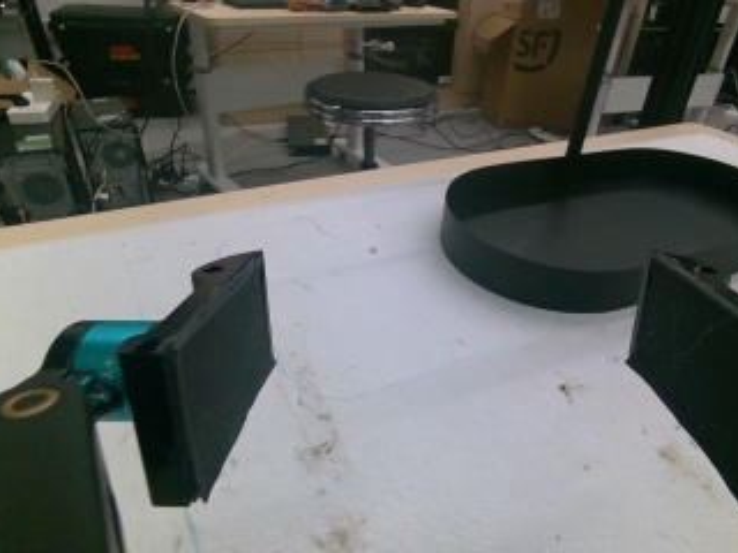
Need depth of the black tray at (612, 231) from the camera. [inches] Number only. 14.5
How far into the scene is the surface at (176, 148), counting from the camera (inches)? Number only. 80.5
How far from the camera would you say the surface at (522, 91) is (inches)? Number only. 99.1
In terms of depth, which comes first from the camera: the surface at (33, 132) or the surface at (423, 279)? surface at (423, 279)
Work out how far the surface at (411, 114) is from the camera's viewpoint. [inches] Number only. 43.1
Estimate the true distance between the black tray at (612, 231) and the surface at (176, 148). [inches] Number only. 78.1
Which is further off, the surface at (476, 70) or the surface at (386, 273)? surface at (476, 70)
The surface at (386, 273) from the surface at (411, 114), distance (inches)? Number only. 33.9
